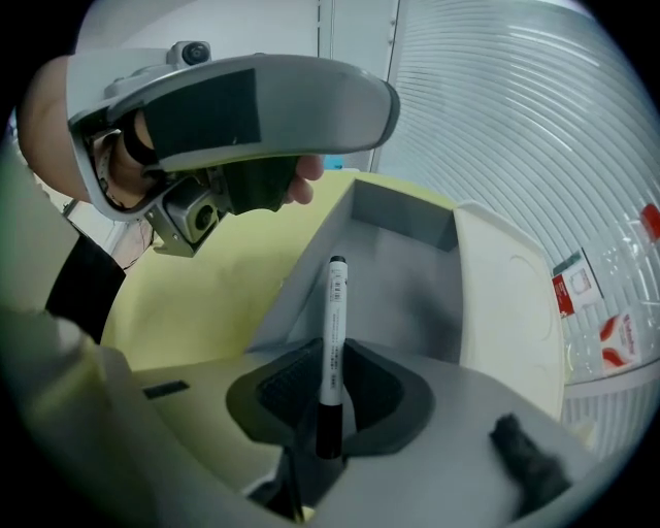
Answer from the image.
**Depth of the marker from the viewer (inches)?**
About 4.0 inches

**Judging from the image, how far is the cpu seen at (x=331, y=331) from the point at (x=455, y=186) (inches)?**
I don't see any cpu in this image.

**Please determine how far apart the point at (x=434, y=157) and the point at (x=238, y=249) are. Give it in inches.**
About 24.5 inches

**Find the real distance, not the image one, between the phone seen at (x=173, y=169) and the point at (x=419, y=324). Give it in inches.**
This image doesn't seem to have a phone in it.

